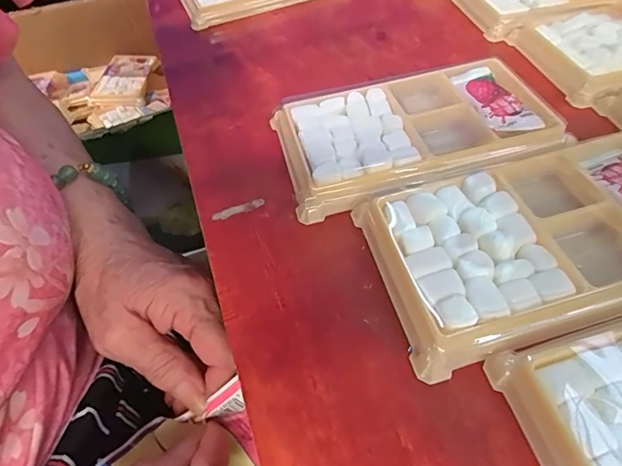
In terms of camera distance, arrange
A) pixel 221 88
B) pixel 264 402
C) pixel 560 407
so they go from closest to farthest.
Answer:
1. pixel 560 407
2. pixel 264 402
3. pixel 221 88

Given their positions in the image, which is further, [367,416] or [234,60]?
[234,60]

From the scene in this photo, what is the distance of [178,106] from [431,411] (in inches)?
8.54

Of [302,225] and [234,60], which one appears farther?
[234,60]

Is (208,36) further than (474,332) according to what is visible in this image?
Yes

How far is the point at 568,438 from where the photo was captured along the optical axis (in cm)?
11.9

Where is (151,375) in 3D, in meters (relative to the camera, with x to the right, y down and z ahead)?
(-0.082, 0.073, 0.231)

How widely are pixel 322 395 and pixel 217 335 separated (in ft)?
0.310

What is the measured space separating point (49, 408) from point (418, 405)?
193 mm

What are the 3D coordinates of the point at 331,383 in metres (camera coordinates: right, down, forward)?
(0.007, 0.051, 0.148)

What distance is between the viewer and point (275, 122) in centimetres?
23.5

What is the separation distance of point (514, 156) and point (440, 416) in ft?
0.395

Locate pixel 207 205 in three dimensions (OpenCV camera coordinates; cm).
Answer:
(-4.9, -1.3, 20.7)

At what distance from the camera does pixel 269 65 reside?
280mm

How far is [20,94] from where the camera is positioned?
302mm

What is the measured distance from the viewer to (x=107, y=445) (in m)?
0.260

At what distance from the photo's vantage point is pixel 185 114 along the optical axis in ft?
0.843

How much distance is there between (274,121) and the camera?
236mm

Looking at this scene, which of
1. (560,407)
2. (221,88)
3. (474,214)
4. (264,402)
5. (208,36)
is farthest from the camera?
(208,36)

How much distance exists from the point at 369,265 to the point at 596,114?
0.503ft

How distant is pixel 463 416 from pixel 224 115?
0.650 ft

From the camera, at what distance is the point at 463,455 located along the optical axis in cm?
13.1

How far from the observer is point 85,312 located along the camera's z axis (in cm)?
22.9
